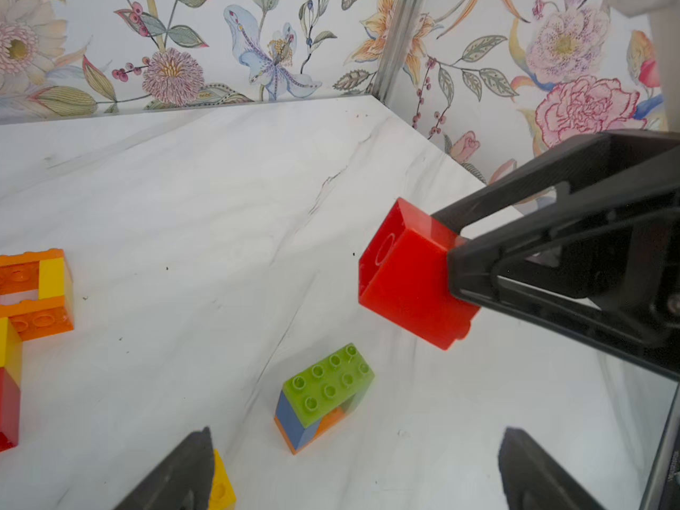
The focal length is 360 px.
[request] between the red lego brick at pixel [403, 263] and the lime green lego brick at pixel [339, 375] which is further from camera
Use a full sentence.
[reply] Between the red lego brick at pixel [403, 263] and the lime green lego brick at pixel [339, 375], the one lying at greater depth is the lime green lego brick.
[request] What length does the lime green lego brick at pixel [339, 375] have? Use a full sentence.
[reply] The true length of the lime green lego brick at pixel [339, 375], not its pixel size, is 6.1 cm.
